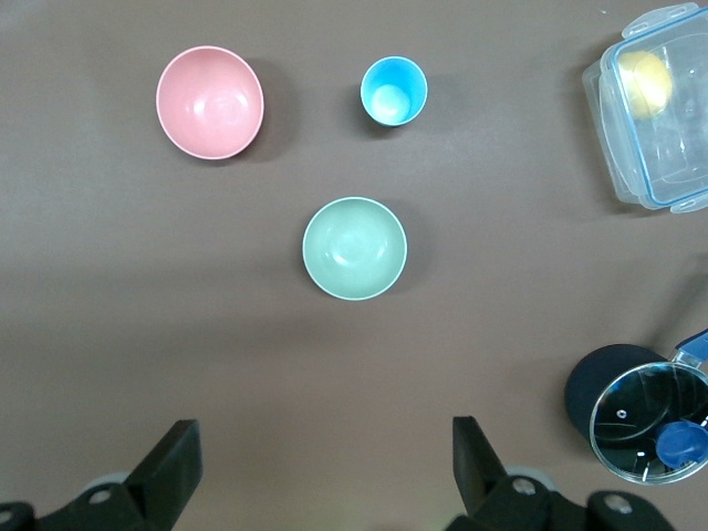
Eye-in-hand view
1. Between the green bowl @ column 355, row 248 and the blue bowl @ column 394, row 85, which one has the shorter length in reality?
The blue bowl
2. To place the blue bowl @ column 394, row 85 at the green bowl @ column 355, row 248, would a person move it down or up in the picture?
Down
